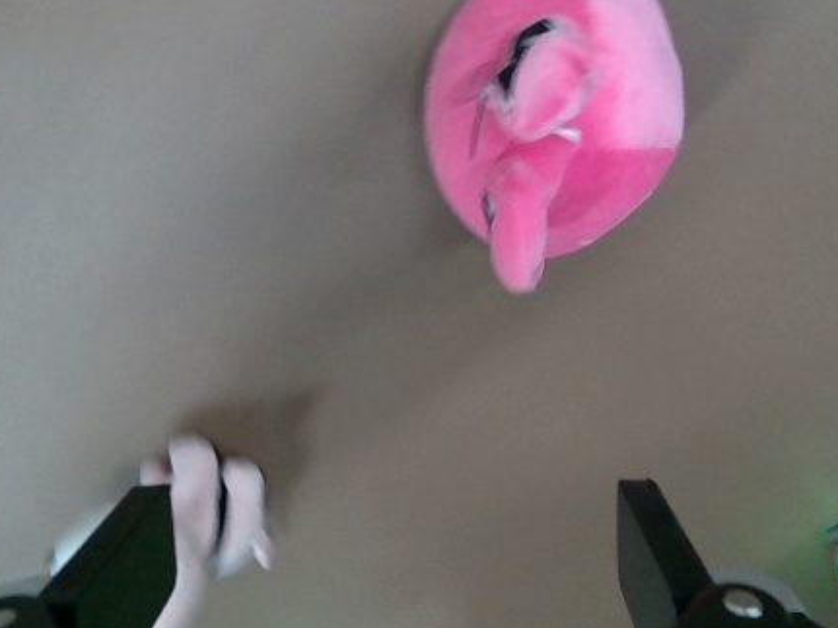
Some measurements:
How much should the claw move across and up or down to aim at the pink toy located at x=557, y=119?
right by 6.2 centimeters and up by 8.3 centimeters
What's the approach distance from the fingertips to the pink toy located at x=557, y=119?
18.4 centimeters
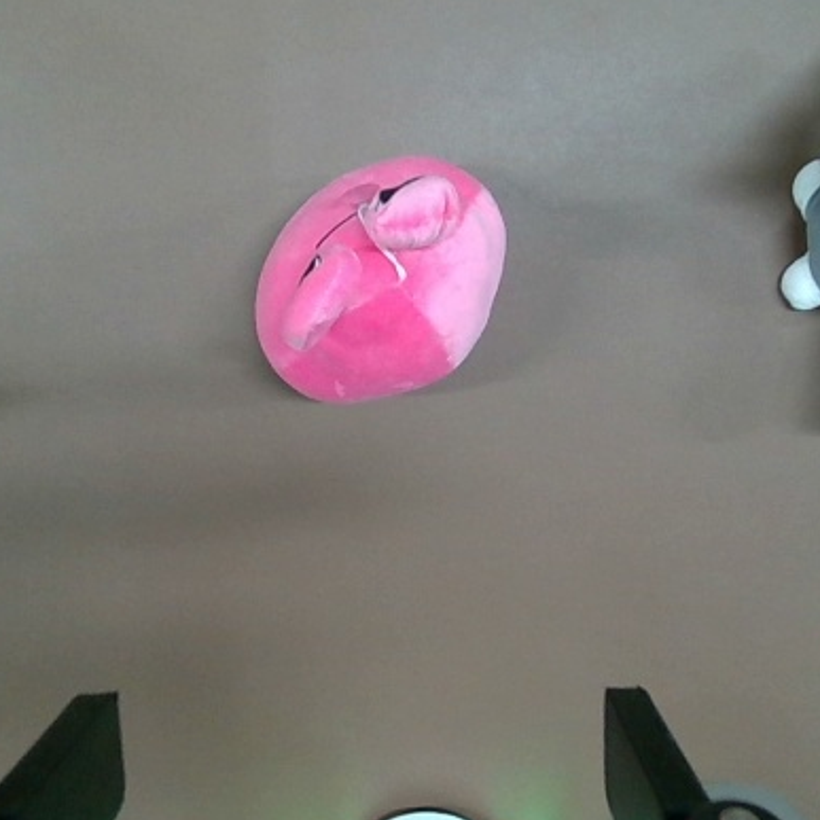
What's the approach distance from the fingertips to the pink toy?
33.7 centimeters
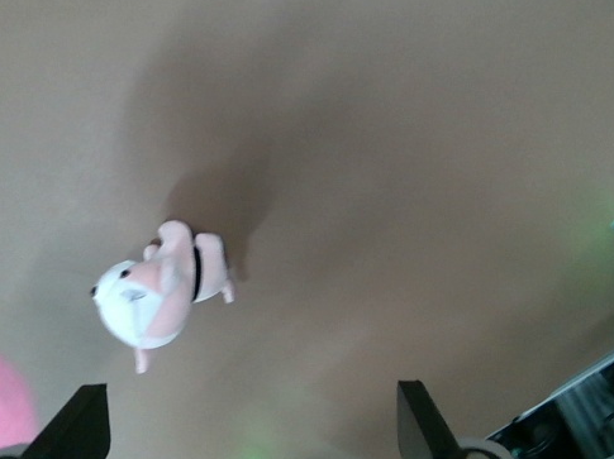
What's the approach distance from the fingertips to the pale pink-and-white puppy located at x=158, y=292?
38.7 centimeters
